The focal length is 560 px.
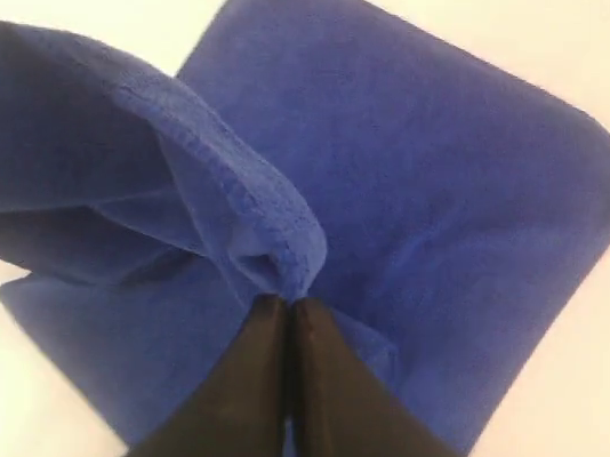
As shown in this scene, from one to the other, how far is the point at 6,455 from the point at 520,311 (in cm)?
33.2

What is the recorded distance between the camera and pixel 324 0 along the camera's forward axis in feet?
1.24

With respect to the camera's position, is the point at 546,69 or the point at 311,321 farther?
the point at 546,69

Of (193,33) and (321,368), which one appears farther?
(193,33)

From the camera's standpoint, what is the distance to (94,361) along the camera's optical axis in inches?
13.73

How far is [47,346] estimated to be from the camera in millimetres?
362

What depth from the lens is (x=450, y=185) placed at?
1.088ft

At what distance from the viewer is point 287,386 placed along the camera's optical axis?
0.11 metres

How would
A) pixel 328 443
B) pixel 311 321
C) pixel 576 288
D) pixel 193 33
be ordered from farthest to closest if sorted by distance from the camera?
pixel 193 33
pixel 576 288
pixel 311 321
pixel 328 443

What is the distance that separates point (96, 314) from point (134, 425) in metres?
0.07

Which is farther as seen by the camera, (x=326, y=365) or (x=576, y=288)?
(x=576, y=288)

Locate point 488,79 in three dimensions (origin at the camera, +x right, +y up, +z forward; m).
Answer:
(0.113, 0.092, 0.346)

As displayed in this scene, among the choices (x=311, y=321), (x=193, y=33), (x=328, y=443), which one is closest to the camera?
(x=328, y=443)

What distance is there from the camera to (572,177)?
1.077 ft

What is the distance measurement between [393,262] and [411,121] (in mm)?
86

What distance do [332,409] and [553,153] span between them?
0.980 ft

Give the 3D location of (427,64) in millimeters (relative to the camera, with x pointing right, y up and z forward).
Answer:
(77, 103, 350)

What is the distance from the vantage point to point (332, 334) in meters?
0.10

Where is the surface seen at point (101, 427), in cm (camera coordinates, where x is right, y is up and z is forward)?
(-12.9, -12.5, 36.3)

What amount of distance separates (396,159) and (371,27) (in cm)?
9.5

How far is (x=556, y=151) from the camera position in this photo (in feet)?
1.09

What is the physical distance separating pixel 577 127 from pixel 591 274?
0.280ft

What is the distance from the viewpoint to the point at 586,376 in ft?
1.03
